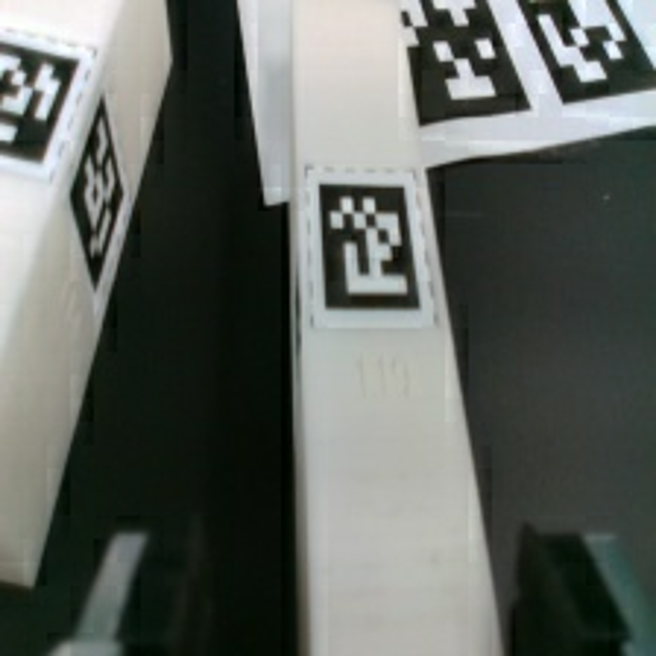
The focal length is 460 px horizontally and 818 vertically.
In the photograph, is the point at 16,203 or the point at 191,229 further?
the point at 191,229

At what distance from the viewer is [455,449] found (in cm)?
8.0

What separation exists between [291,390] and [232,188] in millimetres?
44

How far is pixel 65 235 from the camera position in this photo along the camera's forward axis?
0.10 metres

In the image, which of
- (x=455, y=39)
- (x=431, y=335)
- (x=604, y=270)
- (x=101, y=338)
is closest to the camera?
(x=431, y=335)

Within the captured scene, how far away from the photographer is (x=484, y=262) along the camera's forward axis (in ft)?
0.46

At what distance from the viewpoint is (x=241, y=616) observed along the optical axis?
0.326 feet

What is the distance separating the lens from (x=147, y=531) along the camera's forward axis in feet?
0.34

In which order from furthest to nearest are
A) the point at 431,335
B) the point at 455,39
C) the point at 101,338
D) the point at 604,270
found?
the point at 455,39 > the point at 604,270 > the point at 101,338 > the point at 431,335

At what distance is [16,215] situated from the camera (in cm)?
9.1

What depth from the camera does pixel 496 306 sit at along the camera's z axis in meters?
0.14

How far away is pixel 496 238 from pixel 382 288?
0.224ft

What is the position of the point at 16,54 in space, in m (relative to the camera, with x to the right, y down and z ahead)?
(-0.073, -0.035, 0.106)

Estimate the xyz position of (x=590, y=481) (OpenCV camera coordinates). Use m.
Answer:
(0.065, 0.023, 0.118)

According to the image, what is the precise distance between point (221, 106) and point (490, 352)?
0.10 metres

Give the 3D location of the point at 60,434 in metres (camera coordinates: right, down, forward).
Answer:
(-0.061, 0.014, 0.103)

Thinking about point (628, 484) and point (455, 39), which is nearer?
point (628, 484)

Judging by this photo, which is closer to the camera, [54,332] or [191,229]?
[54,332]

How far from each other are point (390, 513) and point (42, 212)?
7.6 centimetres

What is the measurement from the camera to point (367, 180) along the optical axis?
3.95 inches

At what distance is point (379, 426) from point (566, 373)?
75mm

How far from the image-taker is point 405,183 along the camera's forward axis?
3.98 inches

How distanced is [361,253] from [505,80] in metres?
0.11
